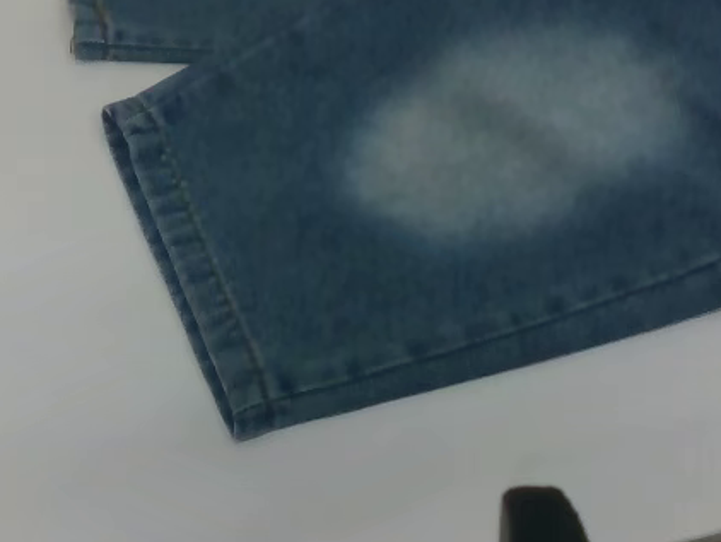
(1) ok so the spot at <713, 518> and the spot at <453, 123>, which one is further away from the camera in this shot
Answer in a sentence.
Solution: The spot at <453, 123> is the more distant one.
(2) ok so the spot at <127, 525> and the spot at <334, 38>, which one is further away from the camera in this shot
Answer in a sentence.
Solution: The spot at <334, 38> is the more distant one.
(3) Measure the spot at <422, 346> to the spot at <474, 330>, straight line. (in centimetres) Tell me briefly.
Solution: Roughly 2.1 cm in a straight line.
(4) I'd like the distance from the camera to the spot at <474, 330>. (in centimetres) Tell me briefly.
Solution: 40.6 cm.
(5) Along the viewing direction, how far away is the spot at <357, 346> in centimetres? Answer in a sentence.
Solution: The spot at <357, 346> sits about 40.2 cm away.
